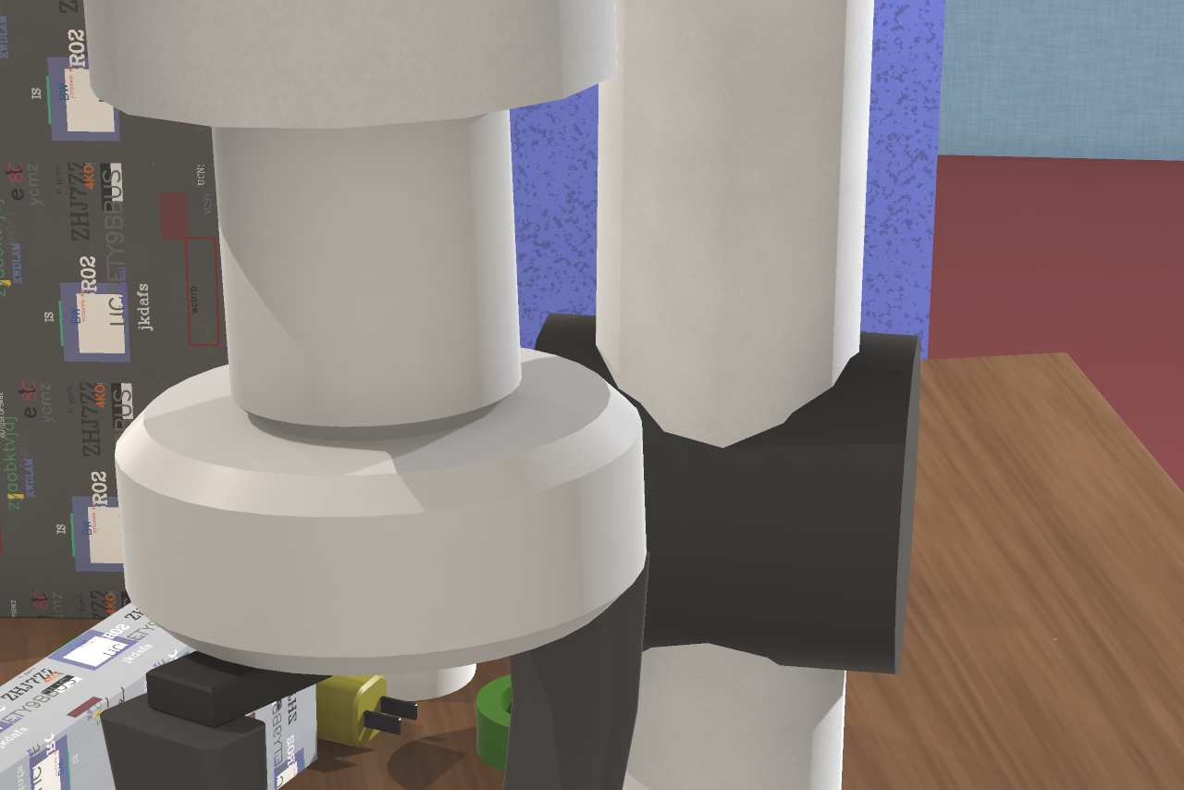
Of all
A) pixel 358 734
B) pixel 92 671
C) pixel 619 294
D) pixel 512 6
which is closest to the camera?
pixel 512 6

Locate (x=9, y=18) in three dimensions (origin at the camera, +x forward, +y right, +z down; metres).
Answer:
(1.216, -0.216, -0.139)

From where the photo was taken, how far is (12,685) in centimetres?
107.6

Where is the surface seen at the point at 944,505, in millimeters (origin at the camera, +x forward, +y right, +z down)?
(1419, 153, 48)

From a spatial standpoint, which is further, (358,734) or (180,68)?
(358,734)

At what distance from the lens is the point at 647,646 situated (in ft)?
3.032

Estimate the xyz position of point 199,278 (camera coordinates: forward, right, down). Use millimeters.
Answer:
(1253, -150, -44)

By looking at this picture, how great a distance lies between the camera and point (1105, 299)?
12.160 ft

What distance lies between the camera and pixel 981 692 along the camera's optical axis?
4.119 ft

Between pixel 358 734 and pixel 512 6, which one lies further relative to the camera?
pixel 358 734

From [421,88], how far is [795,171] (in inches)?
17.56

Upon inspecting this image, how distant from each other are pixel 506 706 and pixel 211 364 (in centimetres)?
17.9

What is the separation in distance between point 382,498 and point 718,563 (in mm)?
455

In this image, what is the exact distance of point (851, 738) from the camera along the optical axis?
121.9 centimetres

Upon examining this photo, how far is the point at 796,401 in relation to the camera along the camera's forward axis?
896 millimetres

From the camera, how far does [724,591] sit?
90.1 cm

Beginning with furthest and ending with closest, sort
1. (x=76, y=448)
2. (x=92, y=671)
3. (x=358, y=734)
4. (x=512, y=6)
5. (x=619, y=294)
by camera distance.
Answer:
(x=76, y=448) > (x=358, y=734) > (x=92, y=671) > (x=619, y=294) > (x=512, y=6)

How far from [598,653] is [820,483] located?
37.9cm

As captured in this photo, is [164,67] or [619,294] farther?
[619,294]

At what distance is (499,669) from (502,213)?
81.7cm

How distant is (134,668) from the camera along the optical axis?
1.088 m

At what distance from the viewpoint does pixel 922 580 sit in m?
1.348

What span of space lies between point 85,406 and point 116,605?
8.6 centimetres
